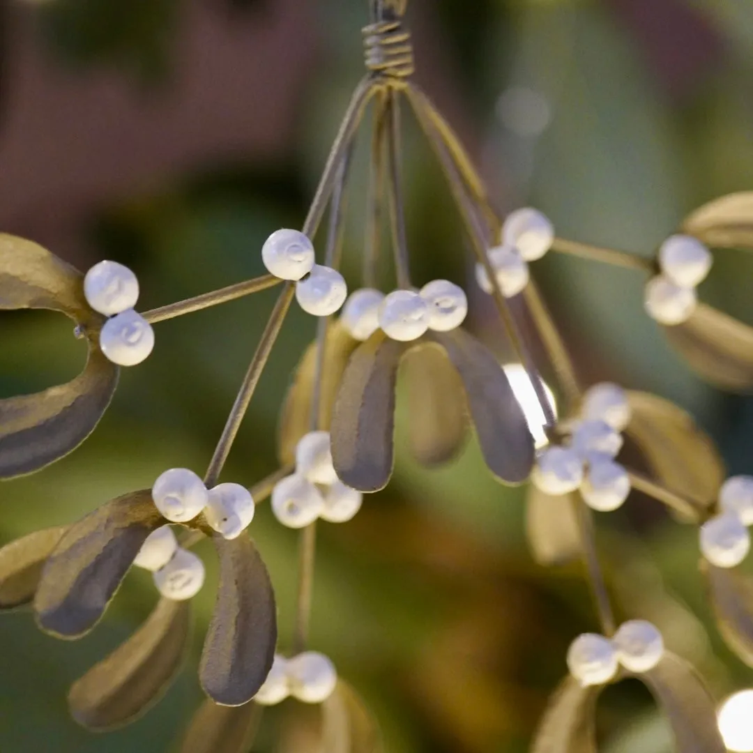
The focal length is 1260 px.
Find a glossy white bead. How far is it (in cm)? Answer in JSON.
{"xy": [179, 495], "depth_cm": 22.8}
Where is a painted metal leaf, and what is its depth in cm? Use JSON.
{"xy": [239, 626], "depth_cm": 22.6}
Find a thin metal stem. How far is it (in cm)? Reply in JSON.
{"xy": [210, 299], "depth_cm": 23.9}
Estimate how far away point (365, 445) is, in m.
0.224
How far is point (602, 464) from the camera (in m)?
0.265
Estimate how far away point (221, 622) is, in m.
0.226
